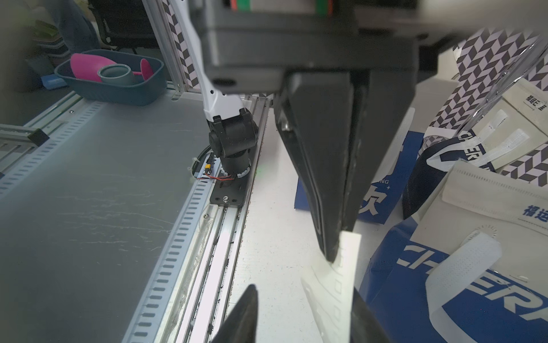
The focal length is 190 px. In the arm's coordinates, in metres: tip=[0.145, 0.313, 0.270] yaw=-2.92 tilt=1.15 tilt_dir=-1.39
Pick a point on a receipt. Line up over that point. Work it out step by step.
Receipt: pixel (335, 296)
Spot straight below the gripper: (267, 326)
Error right in the image: about 0.017 m
Error up in the image: about -0.006 m (measured in the arm's xy plane; from this camera angle, the point appears above the landing spot)
Image right, in the arm's axes = (cos(yaw), sin(yaw)) = (cos(-2.92), sin(-2.92)) = (-0.976, -0.220)
Image up, in the arm's axes = (-sin(yaw), cos(yaw)) = (0.220, -0.976)
Move = error right * image right + error up * image up = 0.017 * (-0.976, -0.220) + (-0.006) * (0.220, -0.976) = (-0.018, 0.002) m
Goal = tip + move = (0.145, 0.313) + (-0.018, 0.002) = (0.127, 0.315) m
Length of the move = sqrt((-0.018)^2 + 0.002^2) = 0.018 m
Lined up to begin with (within 0.02 m)? 0.018 < 0.02, so yes
